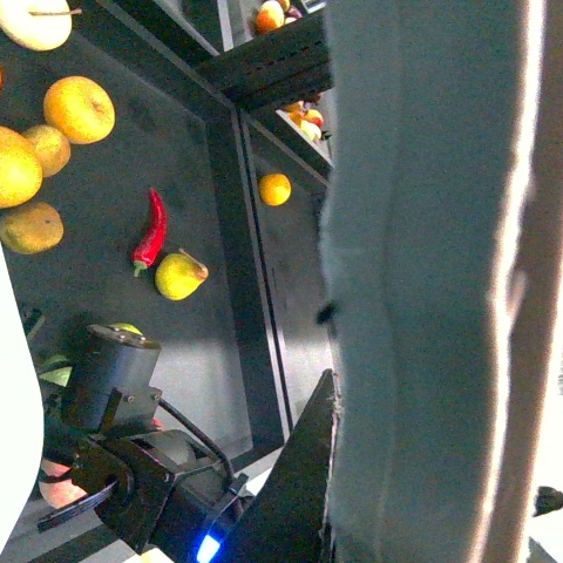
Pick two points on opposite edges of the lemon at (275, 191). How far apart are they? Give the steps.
True size ≈ 7.3 cm
Endpoints: (271, 174), (279, 204)
Size in pixels = √((279 − 271)² + (204 − 174)²) = 31 px
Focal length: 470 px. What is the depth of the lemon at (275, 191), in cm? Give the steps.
Distance = focal length × true size / size in pixels = 470 × 7.3 / 31 = 110.7 cm
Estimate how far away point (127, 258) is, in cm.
65.7
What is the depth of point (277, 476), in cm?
7.3
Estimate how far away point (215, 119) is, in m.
0.92
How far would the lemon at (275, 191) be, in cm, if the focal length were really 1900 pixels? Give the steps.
Distance = focal length × true size / size in pixels = 1900 × 7.3 / 31 = 447.4 cm
